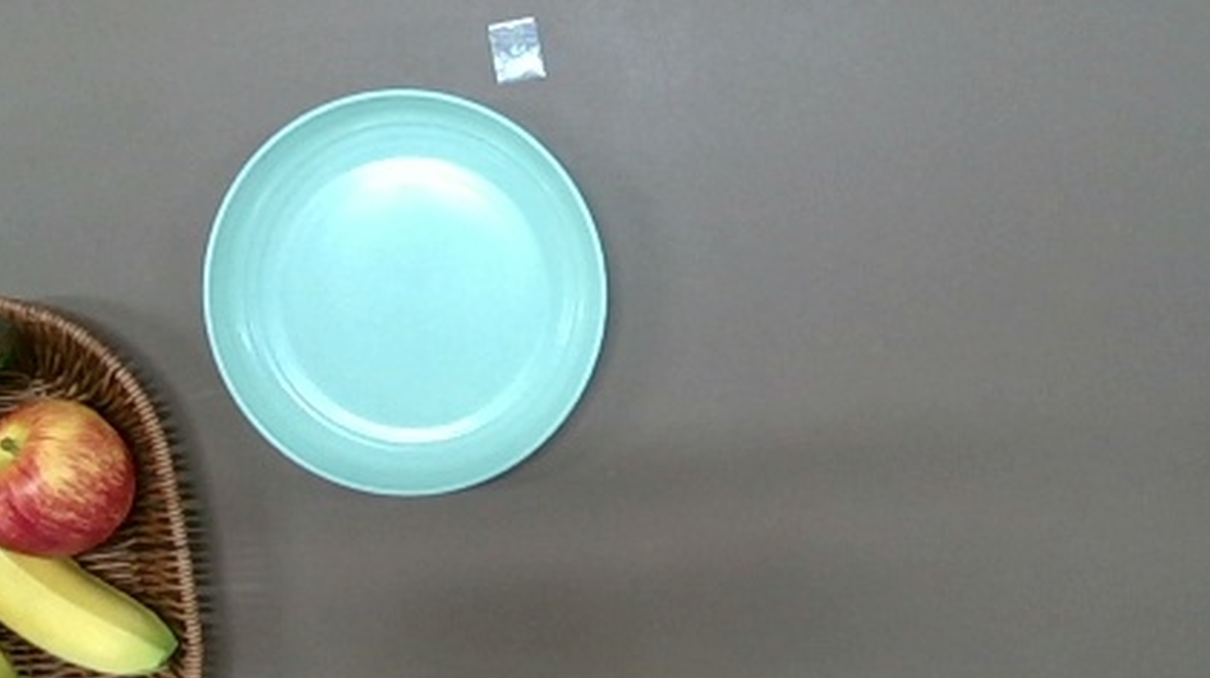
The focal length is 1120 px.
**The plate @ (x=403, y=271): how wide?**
19.7cm

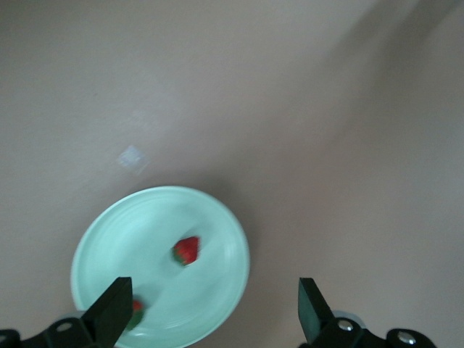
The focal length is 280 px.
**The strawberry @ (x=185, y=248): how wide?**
3.1cm

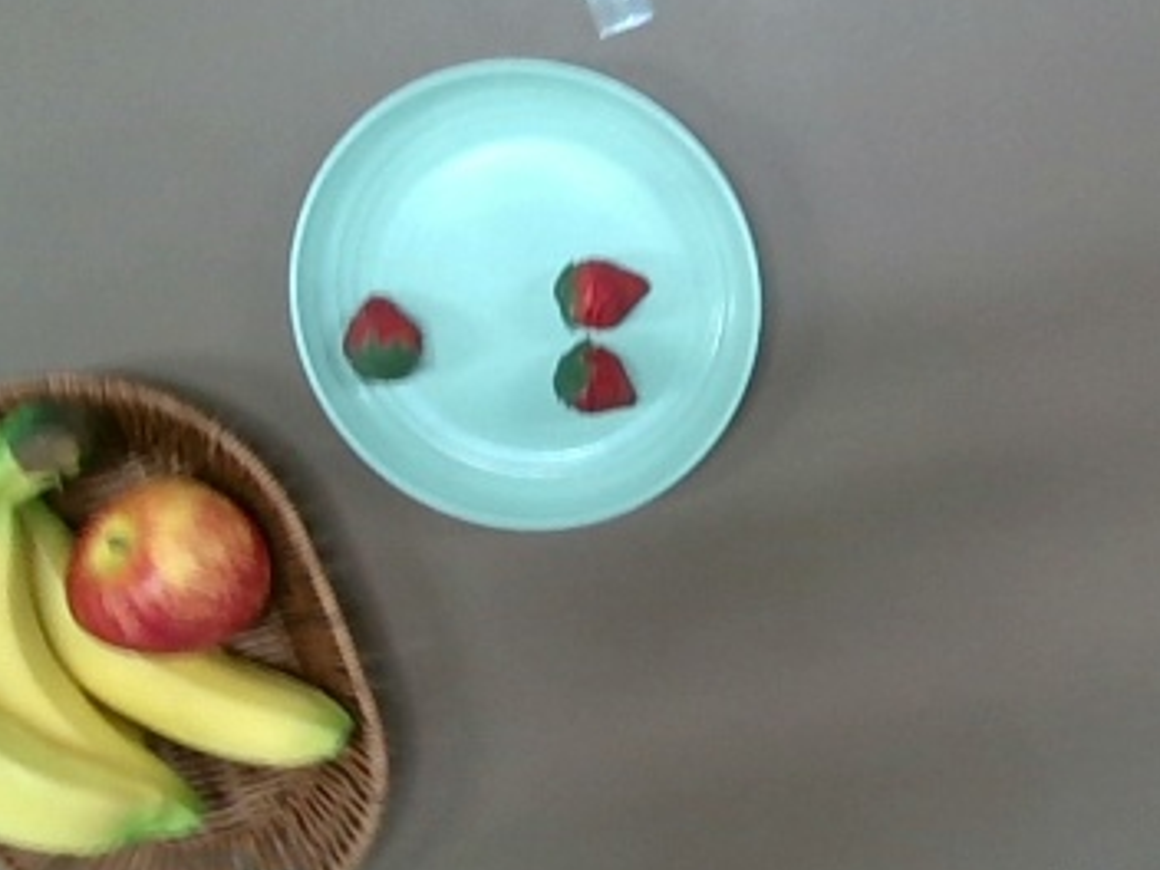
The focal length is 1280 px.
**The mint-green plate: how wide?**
19.7cm

